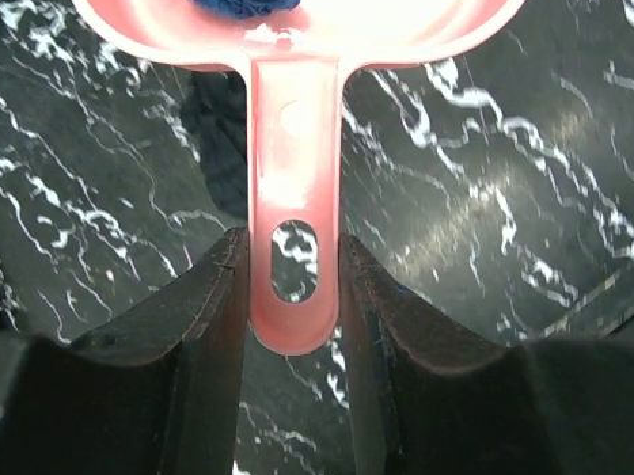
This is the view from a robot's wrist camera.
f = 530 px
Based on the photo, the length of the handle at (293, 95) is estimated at 0.076 m.
